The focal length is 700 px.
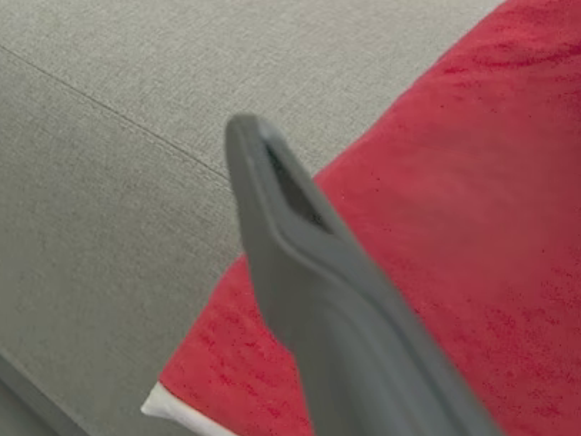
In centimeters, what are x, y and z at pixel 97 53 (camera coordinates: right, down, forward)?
(-12.0, -10.3, 42.4)

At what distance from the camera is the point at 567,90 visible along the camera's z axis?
20.5 centimetres

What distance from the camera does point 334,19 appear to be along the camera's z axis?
1.687ft

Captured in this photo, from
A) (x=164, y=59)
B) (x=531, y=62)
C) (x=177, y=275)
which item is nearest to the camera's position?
(x=531, y=62)

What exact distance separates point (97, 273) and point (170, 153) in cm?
8.9

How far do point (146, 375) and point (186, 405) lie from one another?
16.5 cm

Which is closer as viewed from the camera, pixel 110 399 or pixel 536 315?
pixel 536 315

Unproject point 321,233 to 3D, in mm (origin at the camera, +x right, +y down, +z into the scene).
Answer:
(3, 2, 83)

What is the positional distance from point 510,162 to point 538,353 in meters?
0.05

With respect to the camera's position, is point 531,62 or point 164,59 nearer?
point 531,62

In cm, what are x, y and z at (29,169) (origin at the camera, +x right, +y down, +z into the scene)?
(-16.0, -2.7, 41.6)

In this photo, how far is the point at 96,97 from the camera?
407 millimetres

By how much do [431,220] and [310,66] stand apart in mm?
255

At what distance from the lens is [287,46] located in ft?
1.52

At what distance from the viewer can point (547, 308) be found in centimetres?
21.5

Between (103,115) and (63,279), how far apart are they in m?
0.11

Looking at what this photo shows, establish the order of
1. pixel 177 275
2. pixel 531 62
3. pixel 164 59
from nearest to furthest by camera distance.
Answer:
pixel 531 62 → pixel 177 275 → pixel 164 59

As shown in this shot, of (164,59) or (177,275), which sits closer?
(177,275)

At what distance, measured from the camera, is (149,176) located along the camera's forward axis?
39.1cm

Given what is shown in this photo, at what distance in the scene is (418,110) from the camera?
0.719 ft

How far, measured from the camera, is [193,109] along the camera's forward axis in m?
0.41

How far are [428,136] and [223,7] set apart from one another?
30.8 centimetres

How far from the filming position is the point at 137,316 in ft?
1.36
